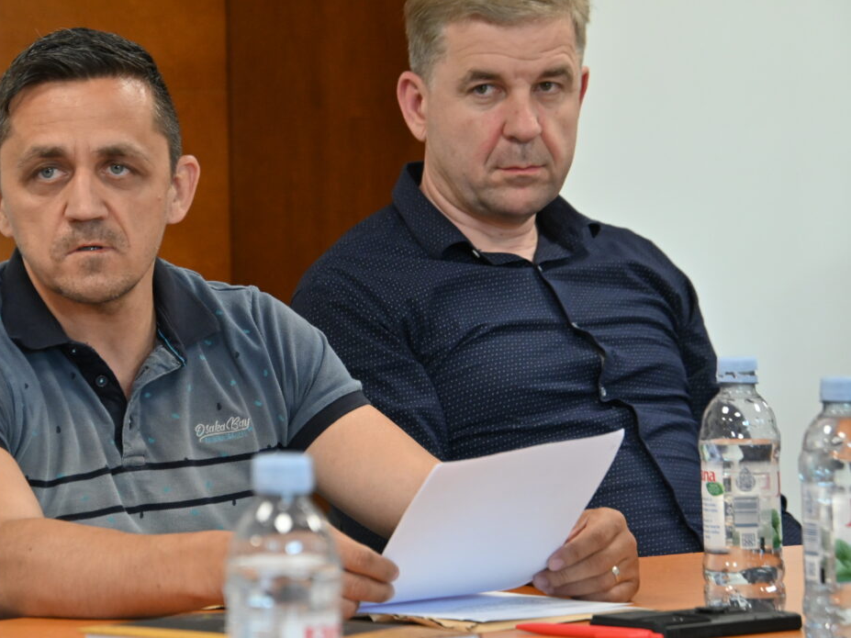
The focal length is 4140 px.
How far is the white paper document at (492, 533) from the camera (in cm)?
332.0
